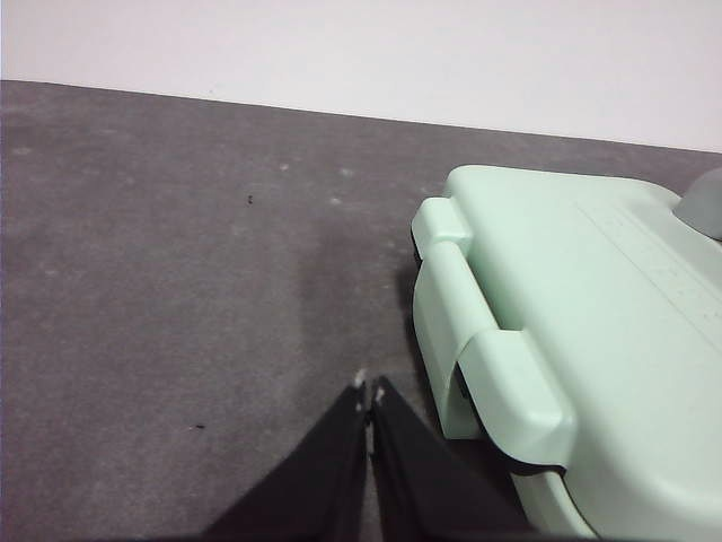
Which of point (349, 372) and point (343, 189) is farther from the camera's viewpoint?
point (343, 189)

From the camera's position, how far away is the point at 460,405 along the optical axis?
24.5 centimetres

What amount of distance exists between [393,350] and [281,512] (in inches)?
9.55

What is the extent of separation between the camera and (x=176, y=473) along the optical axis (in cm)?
22.5

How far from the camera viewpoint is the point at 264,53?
62.9cm

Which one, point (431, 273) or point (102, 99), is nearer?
point (431, 273)

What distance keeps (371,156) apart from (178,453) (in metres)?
0.41

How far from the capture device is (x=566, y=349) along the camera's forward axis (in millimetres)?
197

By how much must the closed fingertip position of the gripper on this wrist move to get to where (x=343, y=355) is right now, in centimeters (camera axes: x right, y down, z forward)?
(-1.6, 2.0, 17.8)

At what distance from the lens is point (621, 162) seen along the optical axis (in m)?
0.68

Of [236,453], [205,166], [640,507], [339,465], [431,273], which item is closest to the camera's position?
[339,465]

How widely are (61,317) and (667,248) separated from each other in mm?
336

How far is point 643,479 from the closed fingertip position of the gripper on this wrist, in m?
0.09

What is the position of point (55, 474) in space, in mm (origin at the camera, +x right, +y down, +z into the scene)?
(-132, 86, 216)

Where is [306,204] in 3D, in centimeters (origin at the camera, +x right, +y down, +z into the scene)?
(-5.6, -5.9, 45.2)

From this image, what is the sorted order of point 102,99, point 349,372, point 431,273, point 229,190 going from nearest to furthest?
point 431,273 → point 349,372 → point 229,190 → point 102,99

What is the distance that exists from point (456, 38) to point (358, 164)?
0.783 feet

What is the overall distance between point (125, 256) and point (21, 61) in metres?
0.41

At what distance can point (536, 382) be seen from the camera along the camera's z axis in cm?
19.0

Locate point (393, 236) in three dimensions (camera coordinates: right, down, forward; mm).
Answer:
(20, -29, 428)

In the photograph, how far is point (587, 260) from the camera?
253 mm

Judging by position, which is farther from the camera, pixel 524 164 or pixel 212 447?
pixel 524 164

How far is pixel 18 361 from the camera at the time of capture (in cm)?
26.2

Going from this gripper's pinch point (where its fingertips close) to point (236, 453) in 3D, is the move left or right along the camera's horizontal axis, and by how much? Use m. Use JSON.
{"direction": "left", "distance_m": 0.063}

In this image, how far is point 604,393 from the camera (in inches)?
7.03

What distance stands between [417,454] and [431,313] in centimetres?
18.4

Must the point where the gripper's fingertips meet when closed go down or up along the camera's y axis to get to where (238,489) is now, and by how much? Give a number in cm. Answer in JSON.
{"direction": "down", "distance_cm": 6.5}
